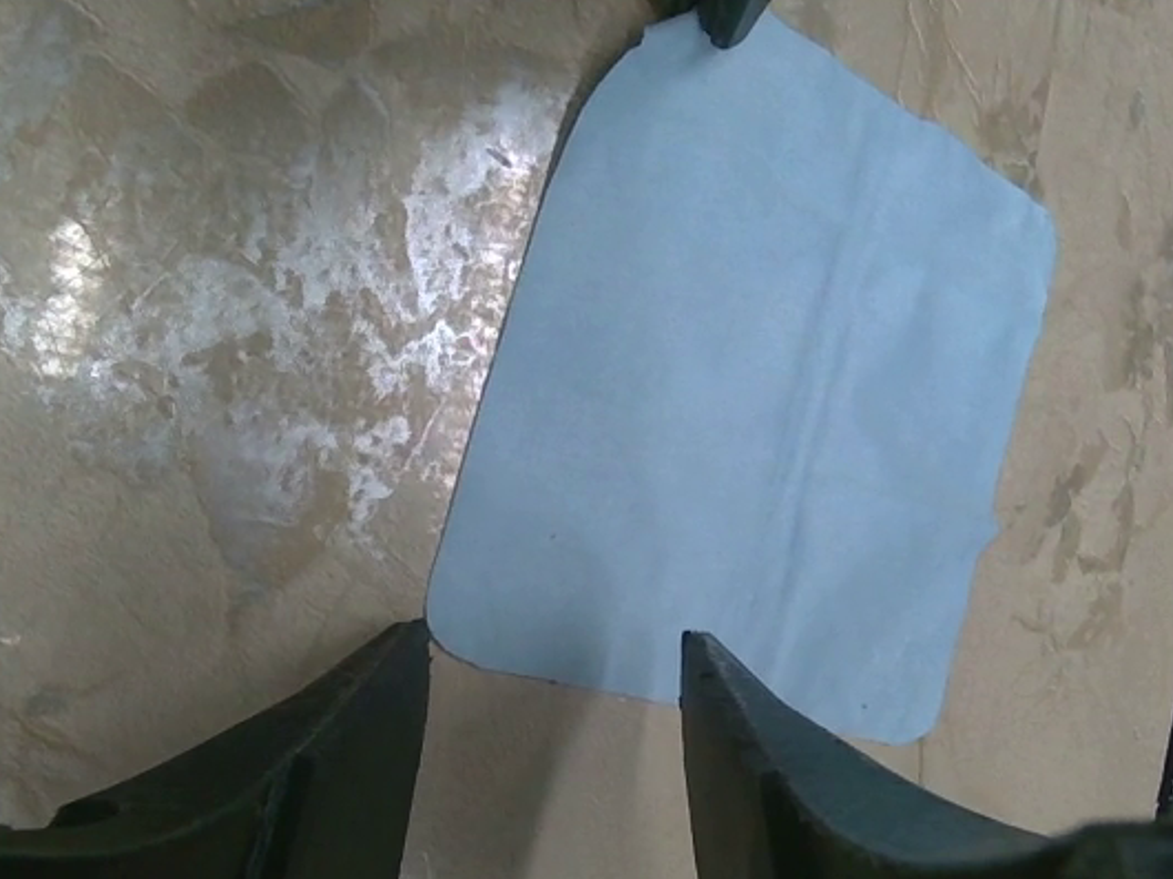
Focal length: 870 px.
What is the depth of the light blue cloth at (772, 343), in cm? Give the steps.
Actual size: about 13.9 cm
Edges: (670, 701), (849, 75)
Size in the image = sqrt((849 - 670)^2 + (701 - 75)^2) = 651 px
Distance from the camera = focal length * actual size / size in the image = 870 * 13.9 / 651 = 18.6 cm
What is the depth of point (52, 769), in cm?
12.9
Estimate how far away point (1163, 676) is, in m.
0.257
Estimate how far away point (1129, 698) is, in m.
0.250
